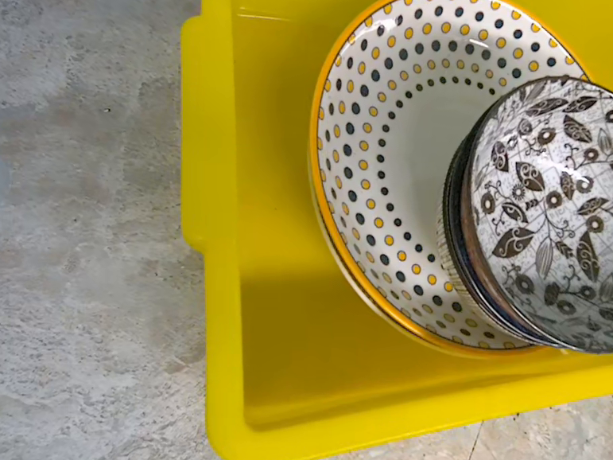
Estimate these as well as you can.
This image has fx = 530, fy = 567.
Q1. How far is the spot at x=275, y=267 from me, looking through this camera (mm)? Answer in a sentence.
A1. The estimated depth of the spot at x=275, y=267 from the camera is 310 mm.

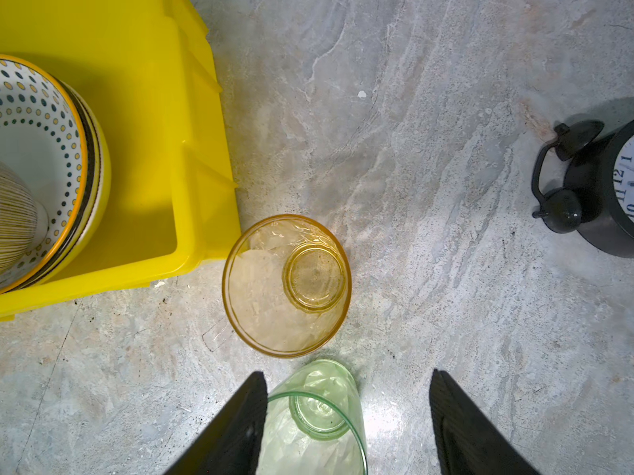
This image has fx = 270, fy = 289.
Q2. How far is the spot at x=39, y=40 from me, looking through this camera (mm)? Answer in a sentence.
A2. The estimated depth of the spot at x=39, y=40 from the camera is 273 mm.

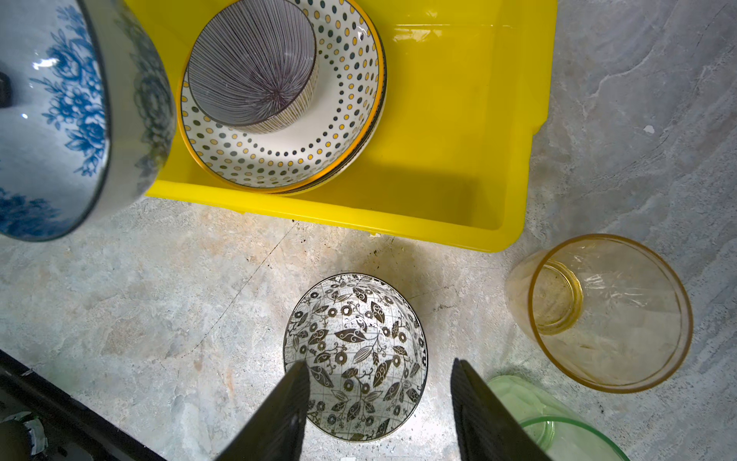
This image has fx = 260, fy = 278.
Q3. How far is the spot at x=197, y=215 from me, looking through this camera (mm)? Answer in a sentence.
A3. The estimated depth of the spot at x=197, y=215 from the camera is 312 mm.

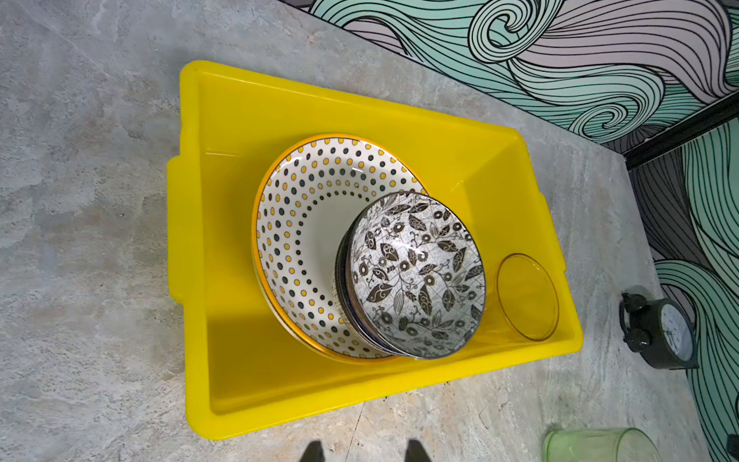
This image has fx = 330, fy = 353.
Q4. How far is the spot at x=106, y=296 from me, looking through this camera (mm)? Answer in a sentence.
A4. The estimated depth of the spot at x=106, y=296 from the camera is 257 mm.

